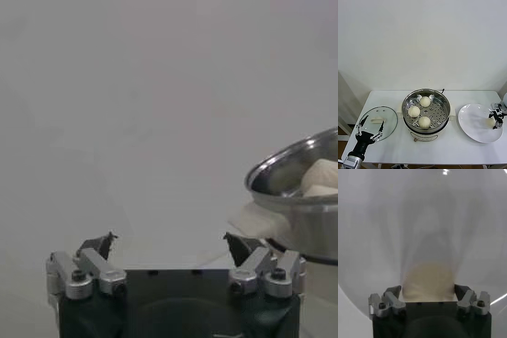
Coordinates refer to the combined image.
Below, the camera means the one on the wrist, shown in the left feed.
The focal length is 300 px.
The spot at pixel 200,62 is more remote from the camera than the spot at pixel 296,245 by 12.5 in.
The z-distance from the camera to the spot at pixel 23,138 is 23.5 in.
Straight-line distance, the spot at pixel 182,155 to the spot at pixel 257,19: 13.2 in.
Seen from the camera, the spot at pixel 75,141 lies at a depth of 24.5 in.
The distance separating the spot at pixel 75,141 and the spot at pixel 246,133 is roughly 14.9 in.
